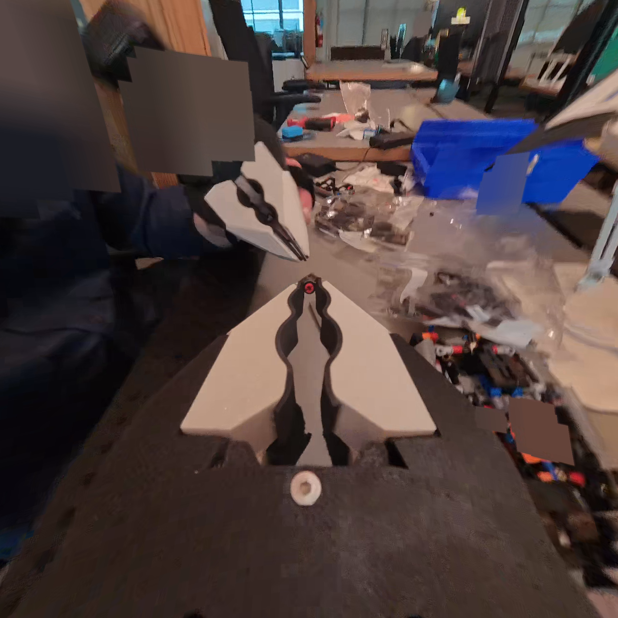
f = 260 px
far object the spot at pixel column 443, row 84 vs the spot at pixel column 532, row 250: The spot at pixel column 443, row 84.
real distance the spot at pixel column 532, row 250 to the spot at pixel column 457, row 195: 197 millimetres.
estimated depth of the spot at pixel column 67, row 434: 303 millimetres.
the spot at pixel column 457, row 195 range from camera: 542 millimetres.
deeper of the spot at pixel column 550, row 26 and the spot at pixel column 189, row 196: The spot at pixel column 550, row 26.
range to the spot at pixel column 444, row 42: 3365 millimetres.
